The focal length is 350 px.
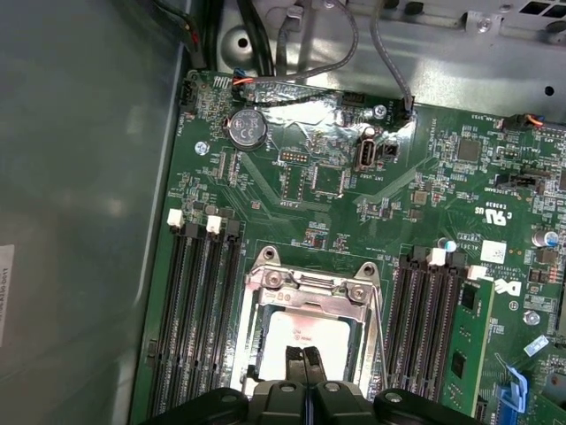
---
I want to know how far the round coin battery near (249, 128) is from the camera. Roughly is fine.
Roughly 0.19 meters.
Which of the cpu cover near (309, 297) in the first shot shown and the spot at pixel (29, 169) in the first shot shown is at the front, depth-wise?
The closer one is the spot at pixel (29, 169) in the first shot shown.
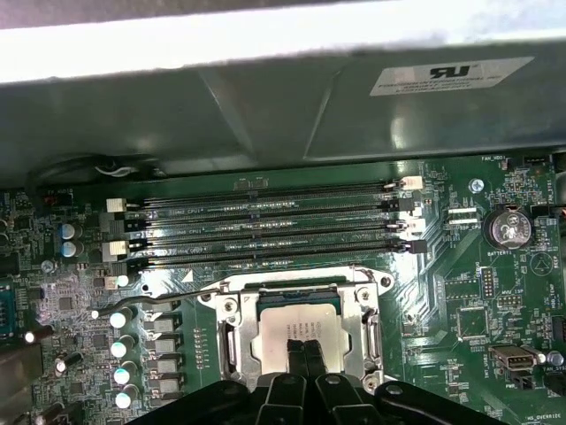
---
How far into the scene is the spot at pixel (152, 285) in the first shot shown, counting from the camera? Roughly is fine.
About 0.19 meters from the camera.
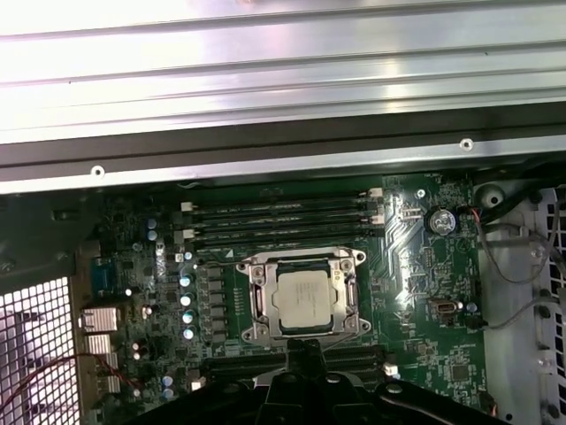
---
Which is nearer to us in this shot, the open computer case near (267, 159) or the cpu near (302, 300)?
I'd say the open computer case.
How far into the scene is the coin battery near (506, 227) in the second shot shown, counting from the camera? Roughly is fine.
Close to 0.18 meters.
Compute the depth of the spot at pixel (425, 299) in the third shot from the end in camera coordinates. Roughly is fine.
Around 0.19 meters.
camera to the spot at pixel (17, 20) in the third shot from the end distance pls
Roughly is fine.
0.09 meters or so.
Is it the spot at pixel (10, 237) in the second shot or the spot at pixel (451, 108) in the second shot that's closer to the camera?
Closer: the spot at pixel (451, 108) in the second shot
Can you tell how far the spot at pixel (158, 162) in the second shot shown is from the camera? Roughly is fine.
0.16 meters from the camera.
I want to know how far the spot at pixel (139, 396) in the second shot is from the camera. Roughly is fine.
About 0.18 meters from the camera.
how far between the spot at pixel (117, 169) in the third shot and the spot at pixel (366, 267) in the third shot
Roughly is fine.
0.21 meters
